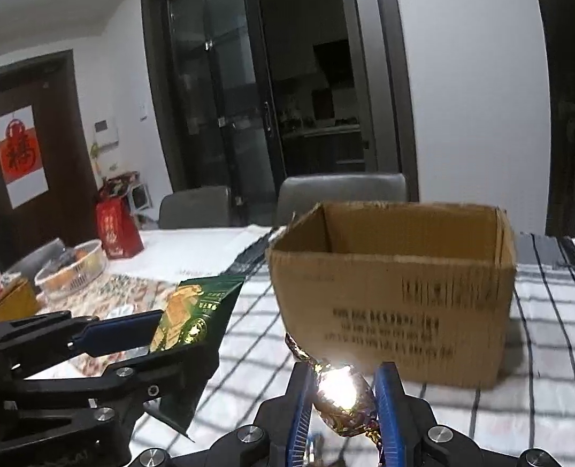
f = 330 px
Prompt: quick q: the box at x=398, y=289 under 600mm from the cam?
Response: yes

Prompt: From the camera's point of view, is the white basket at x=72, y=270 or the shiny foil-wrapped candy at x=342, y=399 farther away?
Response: white basket

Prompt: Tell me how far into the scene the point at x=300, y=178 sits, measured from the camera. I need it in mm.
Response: 899

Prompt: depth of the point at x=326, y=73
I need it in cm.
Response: 353.7

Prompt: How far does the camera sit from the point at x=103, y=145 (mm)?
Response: 2203

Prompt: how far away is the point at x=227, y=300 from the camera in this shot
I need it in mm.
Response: 160

